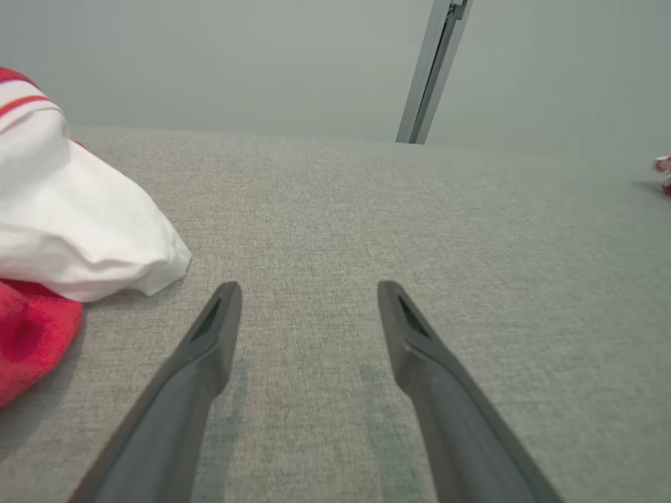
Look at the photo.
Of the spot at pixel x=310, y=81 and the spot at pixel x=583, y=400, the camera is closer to the spot at pixel x=583, y=400.
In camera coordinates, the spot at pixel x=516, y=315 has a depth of sixteen centimetres.
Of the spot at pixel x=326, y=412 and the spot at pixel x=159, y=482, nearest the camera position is the spot at pixel x=159, y=482.
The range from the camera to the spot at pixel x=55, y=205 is twelve centimetres.
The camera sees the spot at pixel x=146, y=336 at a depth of twelve centimetres.
